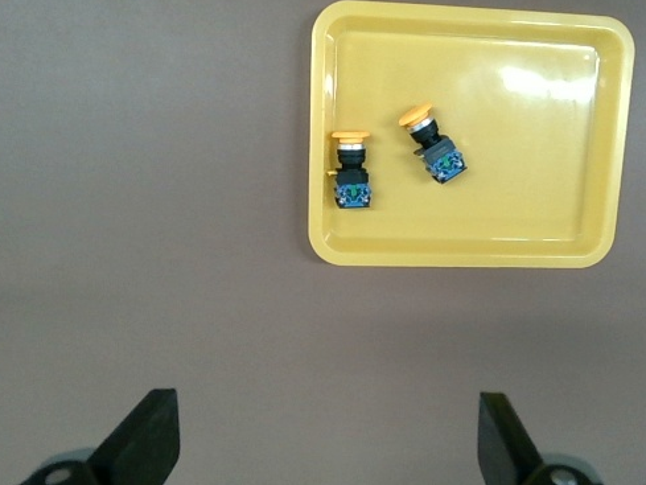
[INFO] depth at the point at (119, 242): 56.2 centimetres
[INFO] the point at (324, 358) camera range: 59.2 centimetres
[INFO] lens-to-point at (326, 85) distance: 51.5 centimetres
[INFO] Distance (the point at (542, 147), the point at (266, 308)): 35.4 centimetres
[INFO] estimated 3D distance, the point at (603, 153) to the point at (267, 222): 37.4 centimetres
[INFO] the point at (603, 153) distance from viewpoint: 53.1 centimetres
